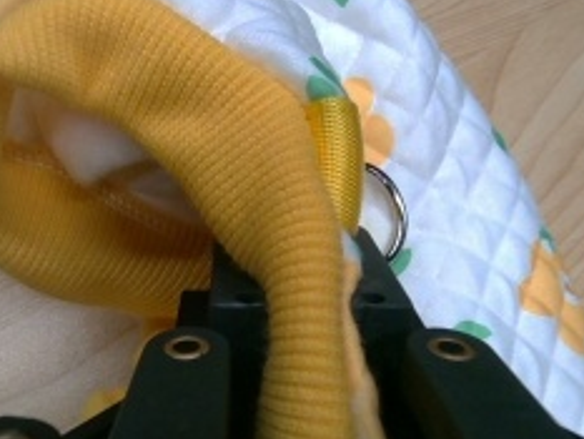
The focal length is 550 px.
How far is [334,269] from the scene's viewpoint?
81mm

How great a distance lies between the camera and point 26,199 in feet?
0.333

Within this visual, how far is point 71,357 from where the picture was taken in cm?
13.5

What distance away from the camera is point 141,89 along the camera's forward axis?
84mm

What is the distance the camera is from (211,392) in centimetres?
6.3

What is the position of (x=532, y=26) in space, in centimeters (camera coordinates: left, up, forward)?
(-9.3, 7.5, 22.3)

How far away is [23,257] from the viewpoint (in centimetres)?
10.0

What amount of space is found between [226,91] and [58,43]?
2.7 cm

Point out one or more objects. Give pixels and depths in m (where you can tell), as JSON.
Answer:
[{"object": "small metal ring", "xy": [387, 201]}, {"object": "yellow ribbed cuff", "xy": [201, 169], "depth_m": 0.086}]

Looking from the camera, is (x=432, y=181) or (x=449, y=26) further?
(x=449, y=26)

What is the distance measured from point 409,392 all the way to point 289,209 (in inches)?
1.20

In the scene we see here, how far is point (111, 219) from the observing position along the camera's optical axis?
0.361 ft

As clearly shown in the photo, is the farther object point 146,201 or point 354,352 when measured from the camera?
point 146,201

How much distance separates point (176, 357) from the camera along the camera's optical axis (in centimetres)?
7.0

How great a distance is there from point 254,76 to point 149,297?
5.5 cm

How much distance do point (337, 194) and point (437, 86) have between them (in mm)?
76

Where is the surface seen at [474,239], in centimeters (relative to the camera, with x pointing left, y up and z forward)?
(-4.4, -0.5, 13.6)

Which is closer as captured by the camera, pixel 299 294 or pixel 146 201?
pixel 299 294
